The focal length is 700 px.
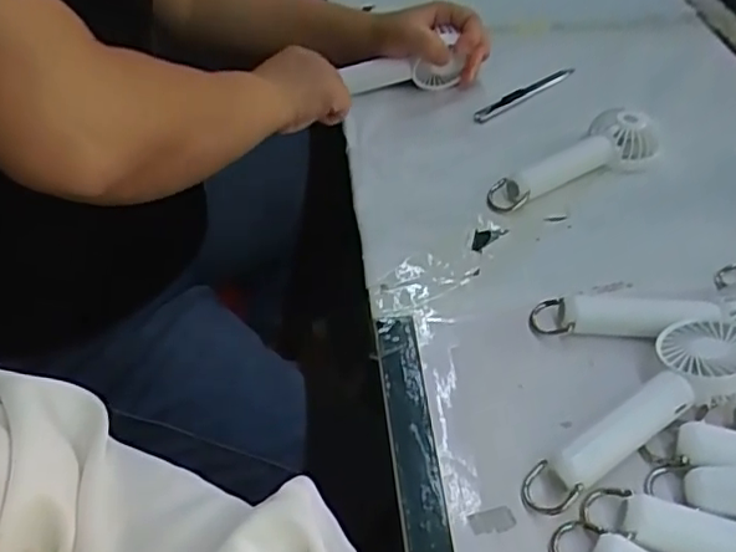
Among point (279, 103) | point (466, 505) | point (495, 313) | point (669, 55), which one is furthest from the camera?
point (669, 55)

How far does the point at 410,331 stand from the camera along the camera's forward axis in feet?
1.500

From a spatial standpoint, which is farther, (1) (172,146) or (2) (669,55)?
(2) (669,55)

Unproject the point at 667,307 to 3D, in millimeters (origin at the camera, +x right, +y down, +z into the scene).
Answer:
(190, 20, 445)

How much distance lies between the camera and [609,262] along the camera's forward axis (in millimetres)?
498

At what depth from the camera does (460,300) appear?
47.8 cm

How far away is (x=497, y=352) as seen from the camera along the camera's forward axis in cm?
44.6

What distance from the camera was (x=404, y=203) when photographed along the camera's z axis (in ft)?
1.742

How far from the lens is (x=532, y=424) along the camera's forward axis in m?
0.407

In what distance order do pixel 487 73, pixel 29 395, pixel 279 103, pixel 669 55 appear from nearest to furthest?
pixel 29 395 < pixel 279 103 < pixel 487 73 < pixel 669 55

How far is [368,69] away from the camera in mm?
647

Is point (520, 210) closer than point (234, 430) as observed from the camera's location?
Yes

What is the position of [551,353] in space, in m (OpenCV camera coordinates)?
(0.117, 0.049, 0.446)

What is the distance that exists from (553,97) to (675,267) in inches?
9.18

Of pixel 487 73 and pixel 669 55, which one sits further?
pixel 669 55

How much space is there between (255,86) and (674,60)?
1.483 feet

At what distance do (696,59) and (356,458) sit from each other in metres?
0.606

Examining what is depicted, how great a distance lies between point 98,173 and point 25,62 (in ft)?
0.247

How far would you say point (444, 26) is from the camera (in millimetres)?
643

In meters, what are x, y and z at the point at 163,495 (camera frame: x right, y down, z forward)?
(-0.085, 0.091, 0.290)

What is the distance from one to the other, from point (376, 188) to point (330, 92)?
91 millimetres

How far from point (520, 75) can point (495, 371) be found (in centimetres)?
34.3

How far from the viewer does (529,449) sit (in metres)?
0.394
